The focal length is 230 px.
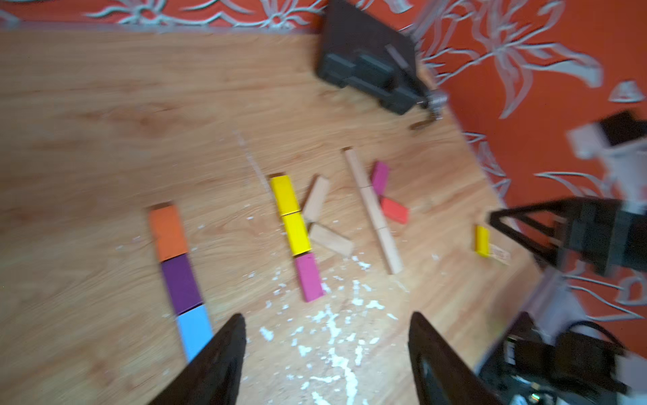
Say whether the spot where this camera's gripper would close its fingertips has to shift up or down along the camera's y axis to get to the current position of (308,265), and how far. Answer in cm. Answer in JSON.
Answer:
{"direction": "down", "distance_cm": 4.6}

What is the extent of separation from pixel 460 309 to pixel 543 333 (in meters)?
0.245

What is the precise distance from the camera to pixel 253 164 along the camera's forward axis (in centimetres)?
36.6

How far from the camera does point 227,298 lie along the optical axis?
29.5 cm

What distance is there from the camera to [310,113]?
446mm

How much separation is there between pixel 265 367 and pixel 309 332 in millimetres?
67

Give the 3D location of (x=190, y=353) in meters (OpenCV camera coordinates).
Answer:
(-0.154, 0.166, 0.254)

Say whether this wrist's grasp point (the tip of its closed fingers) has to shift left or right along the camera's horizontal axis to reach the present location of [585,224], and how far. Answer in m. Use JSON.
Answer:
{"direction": "right", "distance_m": 0.257}

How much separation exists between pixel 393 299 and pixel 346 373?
128 millimetres

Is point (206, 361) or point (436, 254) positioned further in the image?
point (436, 254)

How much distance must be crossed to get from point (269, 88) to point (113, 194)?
0.931 feet

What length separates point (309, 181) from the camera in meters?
0.396

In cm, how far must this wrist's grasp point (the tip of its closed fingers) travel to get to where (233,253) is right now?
25.6

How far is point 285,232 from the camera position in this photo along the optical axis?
13.82 inches

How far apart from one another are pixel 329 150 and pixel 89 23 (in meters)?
0.411

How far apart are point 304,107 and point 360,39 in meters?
0.183

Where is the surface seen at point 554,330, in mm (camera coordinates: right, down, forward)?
(526, 293, 524)

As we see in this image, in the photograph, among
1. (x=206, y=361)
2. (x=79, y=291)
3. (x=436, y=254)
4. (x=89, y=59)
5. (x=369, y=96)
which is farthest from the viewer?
(x=369, y=96)

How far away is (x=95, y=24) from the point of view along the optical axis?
0.347 meters

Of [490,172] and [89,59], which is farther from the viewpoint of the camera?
[490,172]

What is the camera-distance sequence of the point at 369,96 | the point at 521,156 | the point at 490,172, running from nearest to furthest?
the point at 369,96 < the point at 521,156 < the point at 490,172

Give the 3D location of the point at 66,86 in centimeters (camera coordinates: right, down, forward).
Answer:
(-34.8, -13.5, 30.0)

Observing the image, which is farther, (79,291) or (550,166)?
(550,166)

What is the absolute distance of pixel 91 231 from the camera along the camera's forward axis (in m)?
0.264

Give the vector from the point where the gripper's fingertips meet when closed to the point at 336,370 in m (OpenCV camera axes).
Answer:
(0.013, 0.178, 0.221)

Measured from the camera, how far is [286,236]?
344mm

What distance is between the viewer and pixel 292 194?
36.2 cm
